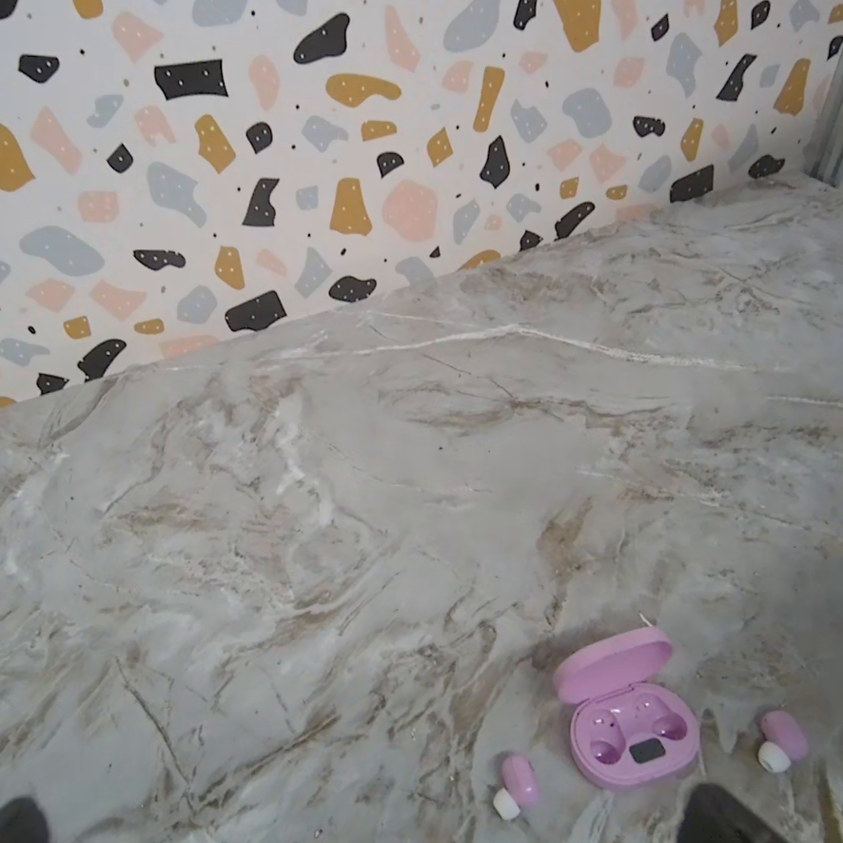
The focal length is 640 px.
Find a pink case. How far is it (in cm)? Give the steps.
Pixel: (630, 715)
Opposite edges: (570, 728), (675, 695)
Apparent span = sqrt((675 - 570)^2 + (728 - 695)^2) = 110 px
Physical span ≈ 5.4 cm
Distance from the camera = focal length * physical span / apparent span = 640 * 5.4 / 110 = 31.4 cm
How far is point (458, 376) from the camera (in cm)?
52.8
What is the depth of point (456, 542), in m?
0.409
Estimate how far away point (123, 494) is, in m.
0.473
